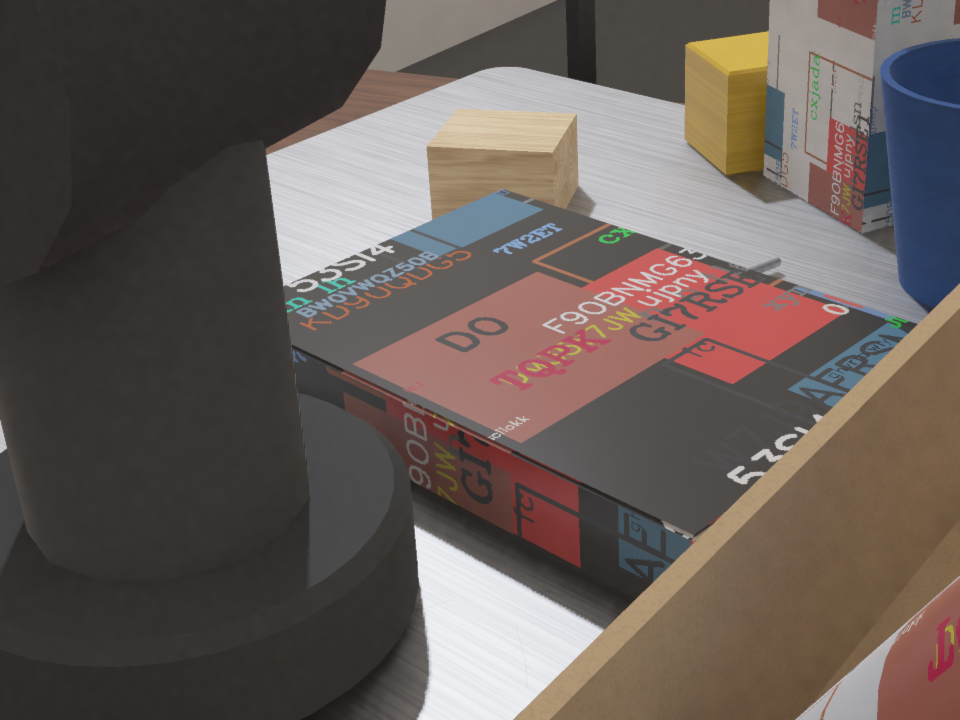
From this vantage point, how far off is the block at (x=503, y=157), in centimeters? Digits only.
60
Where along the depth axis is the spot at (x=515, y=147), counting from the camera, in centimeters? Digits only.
60
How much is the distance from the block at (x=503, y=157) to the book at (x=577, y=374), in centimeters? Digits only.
17
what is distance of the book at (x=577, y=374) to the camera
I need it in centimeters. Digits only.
44
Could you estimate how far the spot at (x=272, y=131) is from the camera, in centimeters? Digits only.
34
